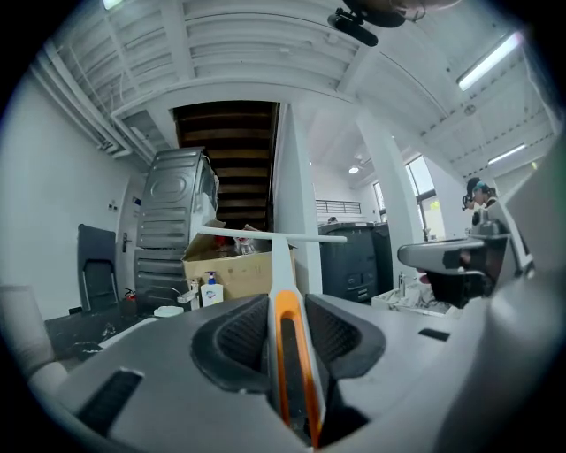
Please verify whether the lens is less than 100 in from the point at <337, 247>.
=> Yes
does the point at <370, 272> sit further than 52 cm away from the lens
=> Yes
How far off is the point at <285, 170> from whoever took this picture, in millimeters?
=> 1551 mm
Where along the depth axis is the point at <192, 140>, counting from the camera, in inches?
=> 53.8 in
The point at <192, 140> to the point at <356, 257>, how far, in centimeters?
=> 233.9 cm
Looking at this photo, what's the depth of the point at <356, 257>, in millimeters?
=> 1035 mm
